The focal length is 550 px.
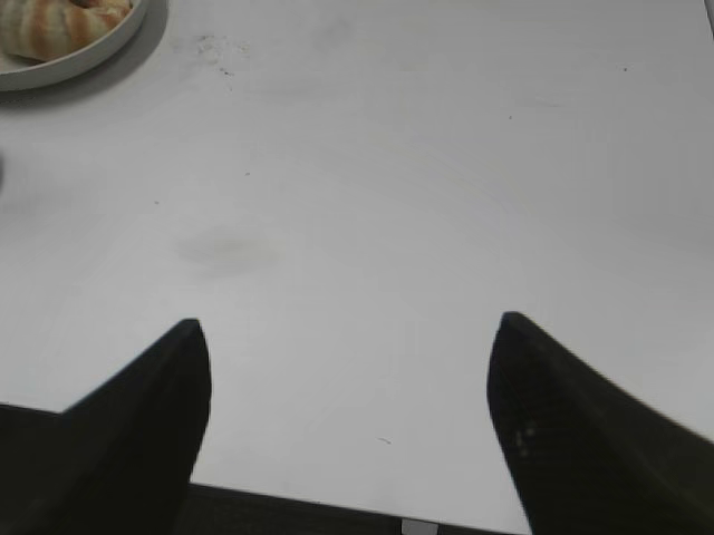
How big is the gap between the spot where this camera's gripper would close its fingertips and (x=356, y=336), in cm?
22.7

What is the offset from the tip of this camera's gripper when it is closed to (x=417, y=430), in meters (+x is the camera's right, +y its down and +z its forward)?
(0.035, 0.081, 0.197)

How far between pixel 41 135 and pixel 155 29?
137mm

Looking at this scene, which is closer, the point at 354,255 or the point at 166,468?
the point at 166,468

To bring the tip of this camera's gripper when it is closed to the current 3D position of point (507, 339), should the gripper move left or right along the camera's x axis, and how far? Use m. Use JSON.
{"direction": "right", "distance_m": 0.031}

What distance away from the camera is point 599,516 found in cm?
7.5

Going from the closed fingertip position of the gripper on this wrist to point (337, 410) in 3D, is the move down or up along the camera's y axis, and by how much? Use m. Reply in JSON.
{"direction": "down", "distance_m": 0.071}

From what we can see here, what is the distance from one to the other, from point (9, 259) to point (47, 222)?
0.034m

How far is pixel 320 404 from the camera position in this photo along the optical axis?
32.6cm

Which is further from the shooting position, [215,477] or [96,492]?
[215,477]

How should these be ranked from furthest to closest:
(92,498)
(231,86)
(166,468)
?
(231,86), (166,468), (92,498)

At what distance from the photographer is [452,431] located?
31.8cm

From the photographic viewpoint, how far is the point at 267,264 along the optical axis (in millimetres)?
369

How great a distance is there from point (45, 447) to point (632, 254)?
380 mm

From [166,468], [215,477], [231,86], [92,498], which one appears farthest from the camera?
[231,86]

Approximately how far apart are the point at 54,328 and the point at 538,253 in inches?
12.59

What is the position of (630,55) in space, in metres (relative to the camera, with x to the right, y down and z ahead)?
(0.233, -0.165, 0.473)

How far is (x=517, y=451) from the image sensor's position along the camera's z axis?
107 mm

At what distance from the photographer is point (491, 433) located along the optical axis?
0.318 m

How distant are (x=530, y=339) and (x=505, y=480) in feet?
0.776

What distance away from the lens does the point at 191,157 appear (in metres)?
0.408

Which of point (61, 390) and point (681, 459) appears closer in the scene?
point (681, 459)

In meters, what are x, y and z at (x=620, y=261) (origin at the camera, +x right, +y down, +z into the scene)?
(0.177, 0.010, 0.373)

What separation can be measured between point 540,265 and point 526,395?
0.937ft

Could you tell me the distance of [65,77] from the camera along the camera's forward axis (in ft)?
1.369

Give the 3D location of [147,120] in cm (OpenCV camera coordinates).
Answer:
(-16.3, -9.7, 42.4)

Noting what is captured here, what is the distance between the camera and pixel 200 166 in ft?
1.325
